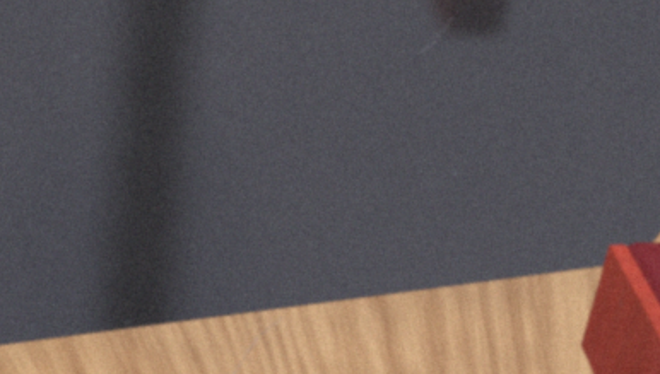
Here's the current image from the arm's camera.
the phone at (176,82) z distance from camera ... 13.3 cm
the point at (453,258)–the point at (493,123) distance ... 2.6 cm
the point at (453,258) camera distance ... 15.9 cm
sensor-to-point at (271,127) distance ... 13.9 cm
